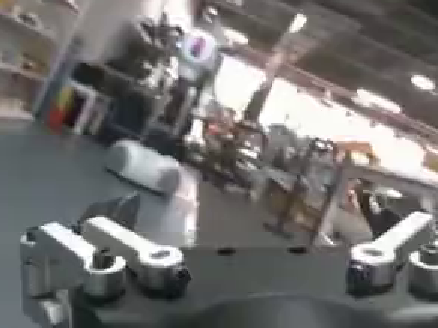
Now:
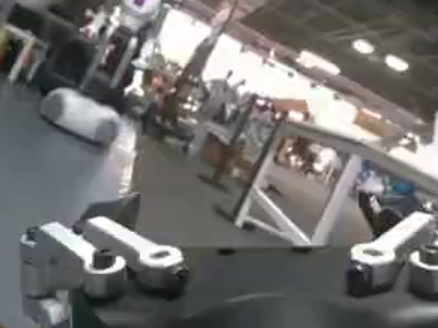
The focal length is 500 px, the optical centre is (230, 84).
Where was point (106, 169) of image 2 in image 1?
[169, 218]
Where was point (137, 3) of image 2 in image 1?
[193, 54]
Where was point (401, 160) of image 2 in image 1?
out of view
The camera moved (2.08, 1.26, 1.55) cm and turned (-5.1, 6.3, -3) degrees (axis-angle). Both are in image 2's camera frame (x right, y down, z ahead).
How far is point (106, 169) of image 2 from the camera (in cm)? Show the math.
Match in image 1: (169, 218)
Lens distortion: small
With the camera's turn undone = (169, 218) rotated by (5.1, -6.3, 3) degrees = (108, 169)
Disparity in x = 108 − 106 = 2 px, too small to triangulate
Estimated depth ≈ 337.6 cm
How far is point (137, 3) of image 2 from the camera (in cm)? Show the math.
Match in image 1: (193, 54)
Lens distortion: small
With the camera's turn undone = (193, 54) rotated by (5.1, -6.3, 3) degrees = (139, 5)
Disparity in x = 139 − 137 = 2 px, too small to triangulate
Estimated depth ≈ 405.6 cm
